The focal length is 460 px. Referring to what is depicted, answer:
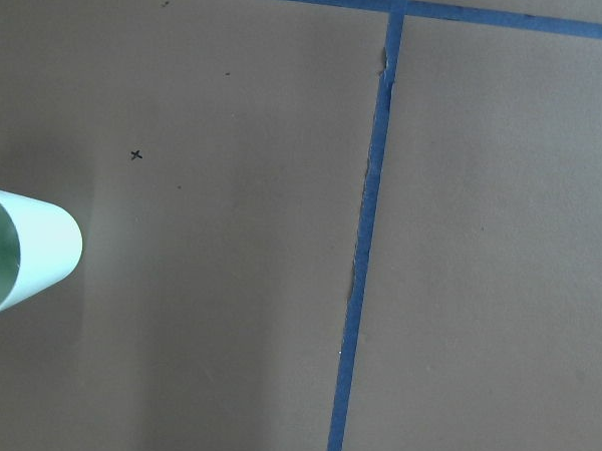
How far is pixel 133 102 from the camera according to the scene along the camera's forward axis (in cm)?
32.3

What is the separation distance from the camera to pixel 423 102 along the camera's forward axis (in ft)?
1.037

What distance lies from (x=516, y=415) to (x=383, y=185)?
0.603 ft

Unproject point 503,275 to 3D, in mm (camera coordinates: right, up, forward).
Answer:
(139, -34, 318)

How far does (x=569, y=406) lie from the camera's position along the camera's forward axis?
319mm

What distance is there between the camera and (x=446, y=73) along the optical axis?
1.033 feet

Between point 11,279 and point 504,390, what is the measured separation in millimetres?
345

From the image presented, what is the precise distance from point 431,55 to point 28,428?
0.386 metres

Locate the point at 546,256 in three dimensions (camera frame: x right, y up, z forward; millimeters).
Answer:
(168, -21, 317)

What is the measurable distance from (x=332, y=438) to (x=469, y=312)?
0.130 metres

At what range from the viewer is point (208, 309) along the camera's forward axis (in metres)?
0.326

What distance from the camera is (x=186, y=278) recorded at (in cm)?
32.5

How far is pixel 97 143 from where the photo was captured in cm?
32.4

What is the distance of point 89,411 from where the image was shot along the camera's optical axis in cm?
33.0

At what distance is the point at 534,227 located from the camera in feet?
1.037

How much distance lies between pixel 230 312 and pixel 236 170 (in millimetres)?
99

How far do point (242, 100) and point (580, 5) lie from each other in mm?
239

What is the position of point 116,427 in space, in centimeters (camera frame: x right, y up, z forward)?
(-13.0, -14.3, 33.0)
